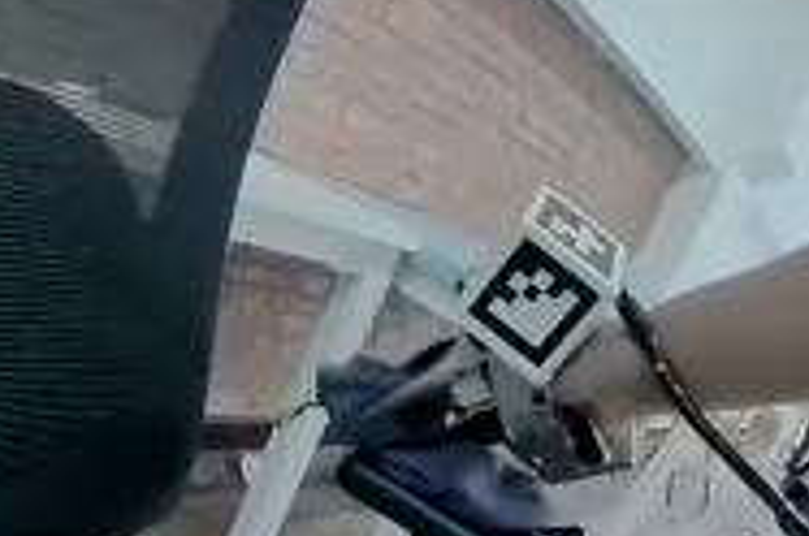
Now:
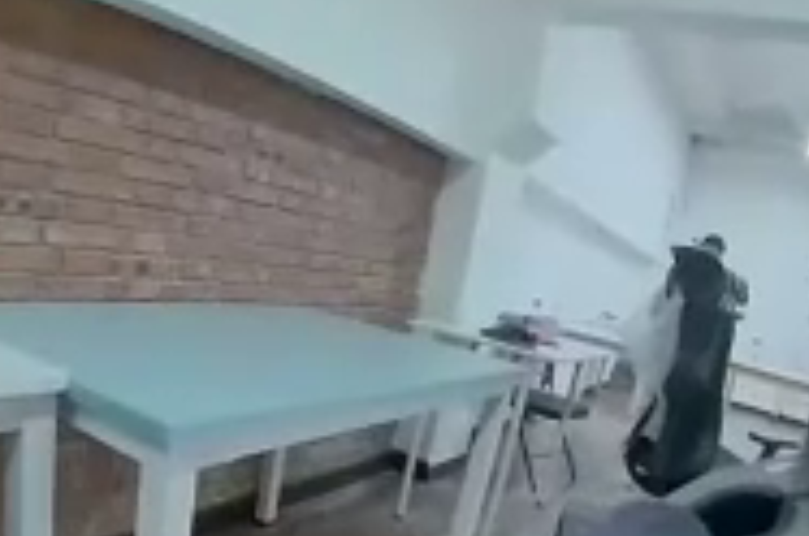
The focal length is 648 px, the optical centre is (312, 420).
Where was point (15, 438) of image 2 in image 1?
[350, 283]
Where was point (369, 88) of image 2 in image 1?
[655, 69]
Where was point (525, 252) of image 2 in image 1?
[729, 274]
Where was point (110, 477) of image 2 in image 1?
hidden
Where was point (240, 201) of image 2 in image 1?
[510, 138]
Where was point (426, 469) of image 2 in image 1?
hidden
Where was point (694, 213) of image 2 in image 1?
out of view
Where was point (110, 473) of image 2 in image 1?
hidden
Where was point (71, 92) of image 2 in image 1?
out of view
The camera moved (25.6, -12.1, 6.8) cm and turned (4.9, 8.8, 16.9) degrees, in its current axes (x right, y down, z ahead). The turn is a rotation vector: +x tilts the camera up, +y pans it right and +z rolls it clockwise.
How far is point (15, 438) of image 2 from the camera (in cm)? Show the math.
Match in image 1: (350, 283)
Lens distortion: too large to triangulate
Depth ~ 79.6 cm
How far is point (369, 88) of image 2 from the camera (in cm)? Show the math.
Match in image 1: (655, 69)
Lens distortion: too large to triangulate
Depth ~ 184.0 cm
